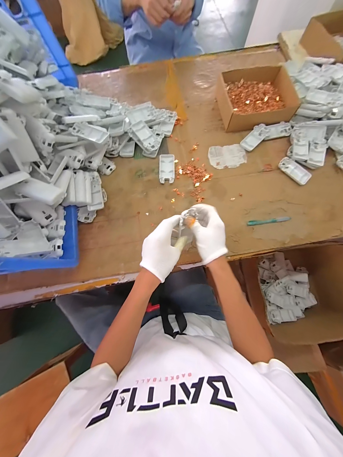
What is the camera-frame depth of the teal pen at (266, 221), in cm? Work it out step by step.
Edges: (246, 223), (290, 219)
Real size across the line of sight ≈ 12.6 cm
Apparent size = √((290 − 246)² + (223 − 219)²) = 44 px
Focal length ≈ 170 px
Depth = focal length × real size / apparent size = 170 × 12.6 / 44 = 48.7 cm
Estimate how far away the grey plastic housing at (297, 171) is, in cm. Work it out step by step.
Edges: (281, 160), (308, 181)
Real size across the line of sight ≈ 10.4 cm
Apparent size = √((308 − 281)² + (181 − 160)²) = 34 px
Depth = focal length × real size / apparent size = 170 × 10.4 / 34 = 52.0 cm
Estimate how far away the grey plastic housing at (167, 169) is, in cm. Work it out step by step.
Edges: (163, 154), (163, 184)
Real size across the line of sight ≈ 9.1 cm
Apparent size = 184 − 154 = 30 px
Depth = focal length × real size / apparent size = 170 × 9.1 / 30 = 51.6 cm
